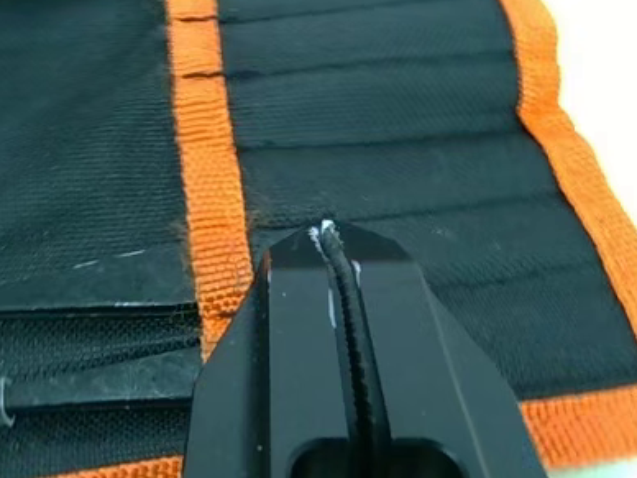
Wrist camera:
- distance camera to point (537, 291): 0.112m
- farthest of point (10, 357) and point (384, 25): point (384, 25)
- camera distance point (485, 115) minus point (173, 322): 0.029m
